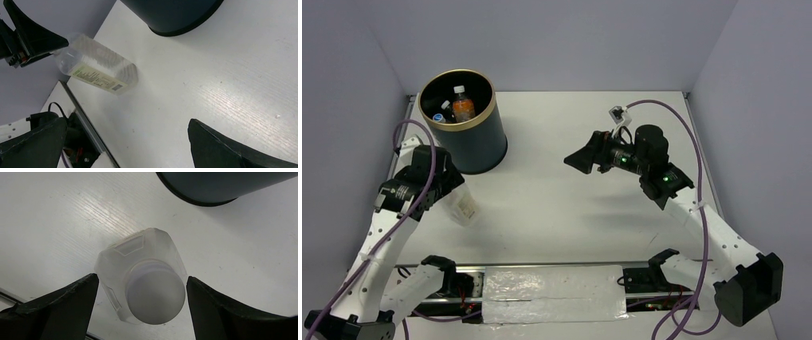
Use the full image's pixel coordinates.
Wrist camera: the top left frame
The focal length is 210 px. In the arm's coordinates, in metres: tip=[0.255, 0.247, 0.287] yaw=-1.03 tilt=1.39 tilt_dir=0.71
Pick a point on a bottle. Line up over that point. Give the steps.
Bottle: at (98, 68)
Where the gripper would land: (243, 165)
Error right in the image ≈ -0.217 m
Error up in the image ≈ 0.205 m
Image right, in the arm's axes = (cos(yaw), sin(yaw)) = (cos(-1.03), sin(-1.03)) = (0.515, -0.857)
Image up, in the arm's axes = (-sin(yaw), cos(yaw)) = (0.857, 0.515)
Move = error right × image right + error up × image up = -0.217 × (0.515, -0.857) + 0.205 × (0.857, 0.515) = (0.064, 0.292) m
Target = tip + move = (0.255, 0.247) + (0.064, 0.292) = (0.319, 0.539) m
Length of the move = √(0.064² + 0.292²) = 0.299 m
Already lined up (within 0.02 m)? 0.299 ≥ 0.02, so no
